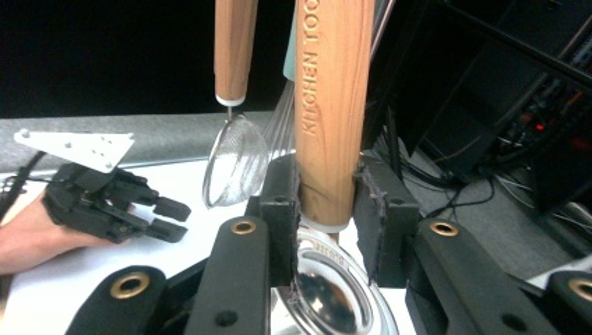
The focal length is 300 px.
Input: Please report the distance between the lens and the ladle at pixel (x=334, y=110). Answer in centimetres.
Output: Roughly 9.0 centimetres.
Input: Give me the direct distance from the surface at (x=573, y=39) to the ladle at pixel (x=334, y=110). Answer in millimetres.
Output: Roughly 1418 millimetres.
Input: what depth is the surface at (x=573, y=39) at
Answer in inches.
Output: Roughly 41.2 inches.
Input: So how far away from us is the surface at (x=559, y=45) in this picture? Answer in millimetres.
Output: Roughly 1081 millimetres.
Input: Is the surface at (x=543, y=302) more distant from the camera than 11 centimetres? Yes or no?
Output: No.
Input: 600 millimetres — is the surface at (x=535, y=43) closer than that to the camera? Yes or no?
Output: No.
